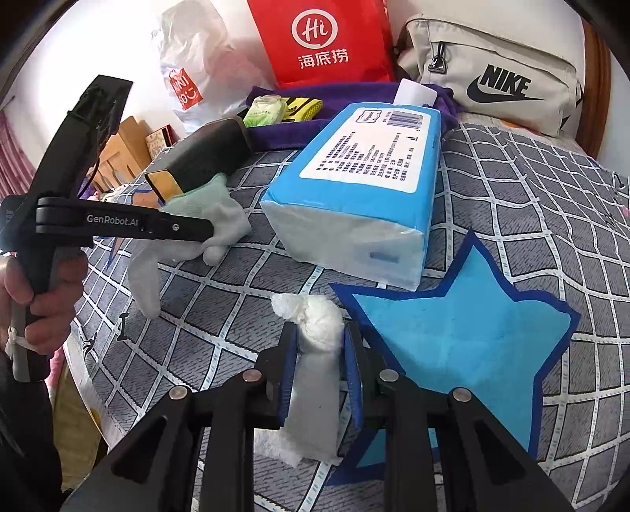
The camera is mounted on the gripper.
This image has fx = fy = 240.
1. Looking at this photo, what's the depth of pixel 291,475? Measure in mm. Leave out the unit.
87
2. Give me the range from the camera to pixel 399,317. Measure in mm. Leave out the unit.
126
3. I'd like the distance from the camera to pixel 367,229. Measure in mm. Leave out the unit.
110
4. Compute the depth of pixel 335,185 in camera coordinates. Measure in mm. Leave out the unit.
118
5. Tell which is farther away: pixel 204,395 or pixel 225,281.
pixel 225,281
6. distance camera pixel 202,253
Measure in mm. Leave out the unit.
193
